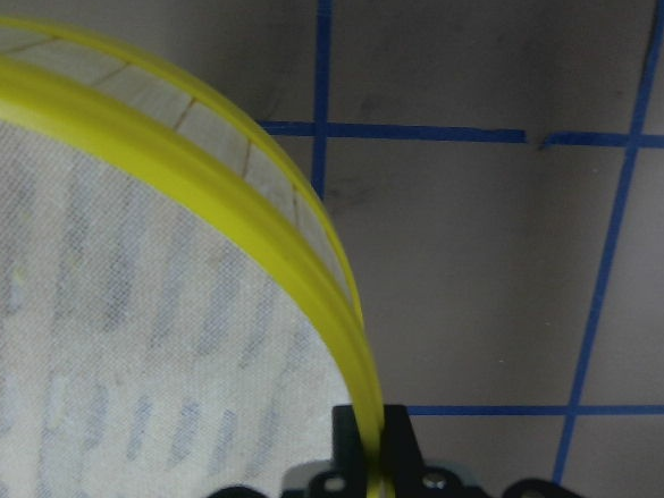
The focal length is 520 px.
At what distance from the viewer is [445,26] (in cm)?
36.2

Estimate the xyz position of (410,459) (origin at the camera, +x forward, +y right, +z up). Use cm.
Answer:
(12.5, 1.9, -5.0)

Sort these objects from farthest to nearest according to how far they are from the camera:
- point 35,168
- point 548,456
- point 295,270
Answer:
1. point 548,456
2. point 35,168
3. point 295,270

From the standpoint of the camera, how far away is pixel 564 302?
0.44 metres

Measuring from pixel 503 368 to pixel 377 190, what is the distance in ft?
0.64

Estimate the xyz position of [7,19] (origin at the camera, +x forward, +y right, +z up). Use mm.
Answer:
(127, -80, 56)

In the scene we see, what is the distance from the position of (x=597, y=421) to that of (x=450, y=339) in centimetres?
16.7

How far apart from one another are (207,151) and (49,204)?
7.0 centimetres

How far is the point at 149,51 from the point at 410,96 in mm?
185

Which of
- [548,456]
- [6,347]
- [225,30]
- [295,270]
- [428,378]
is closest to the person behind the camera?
[295,270]

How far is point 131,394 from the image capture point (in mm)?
187

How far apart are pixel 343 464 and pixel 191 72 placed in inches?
12.33

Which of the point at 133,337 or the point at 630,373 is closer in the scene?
the point at 133,337

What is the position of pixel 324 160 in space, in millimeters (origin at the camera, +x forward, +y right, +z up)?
(388, -6, 66)

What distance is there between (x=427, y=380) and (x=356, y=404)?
0.34 m

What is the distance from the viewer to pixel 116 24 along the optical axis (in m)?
0.35

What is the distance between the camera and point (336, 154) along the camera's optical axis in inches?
15.25

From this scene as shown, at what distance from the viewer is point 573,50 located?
37.2cm

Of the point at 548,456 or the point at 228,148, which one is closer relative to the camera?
the point at 228,148

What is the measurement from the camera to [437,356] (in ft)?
1.47

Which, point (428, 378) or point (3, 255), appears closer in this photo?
point (3, 255)

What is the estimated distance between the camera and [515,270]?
1.395ft

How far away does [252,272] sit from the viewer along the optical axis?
0.16 meters
